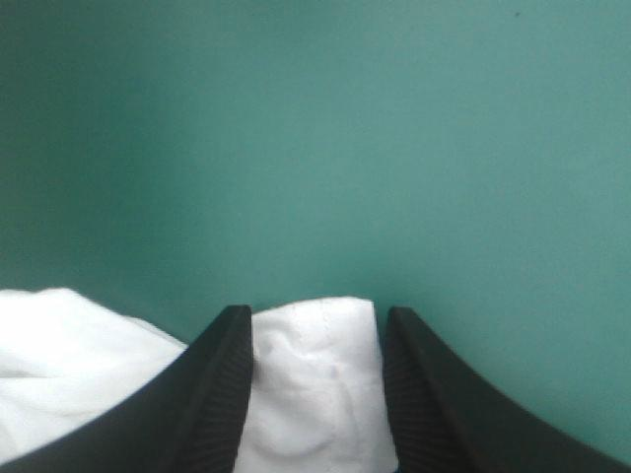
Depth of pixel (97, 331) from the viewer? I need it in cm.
approx. 13.2 centimeters
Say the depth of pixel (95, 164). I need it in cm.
approx. 15.0 centimeters
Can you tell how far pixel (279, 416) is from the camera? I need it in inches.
approx. 4.9 inches
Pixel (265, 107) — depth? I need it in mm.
approx. 146 millimeters
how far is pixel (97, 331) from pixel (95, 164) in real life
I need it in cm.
approx. 5.1 centimeters
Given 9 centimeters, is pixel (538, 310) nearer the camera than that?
no
